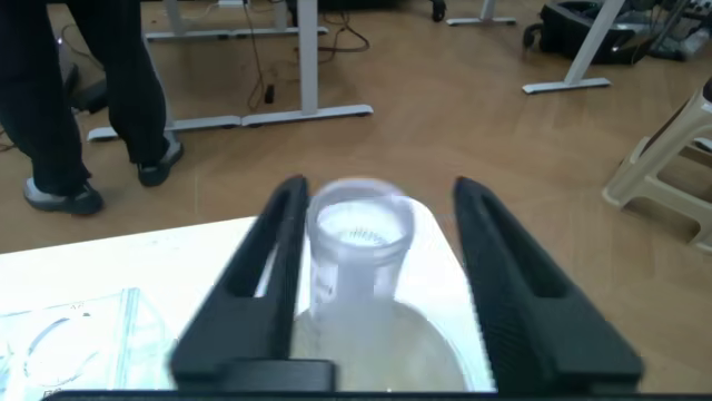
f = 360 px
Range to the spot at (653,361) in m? Approximately 0.97 metres
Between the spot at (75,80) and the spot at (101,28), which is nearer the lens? The spot at (101,28)
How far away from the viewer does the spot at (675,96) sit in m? Approximately 2.04 metres
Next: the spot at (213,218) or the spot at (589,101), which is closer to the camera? The spot at (213,218)
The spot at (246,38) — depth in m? Approximately 2.17 metres
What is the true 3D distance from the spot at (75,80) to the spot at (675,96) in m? Approximately 3.19 metres
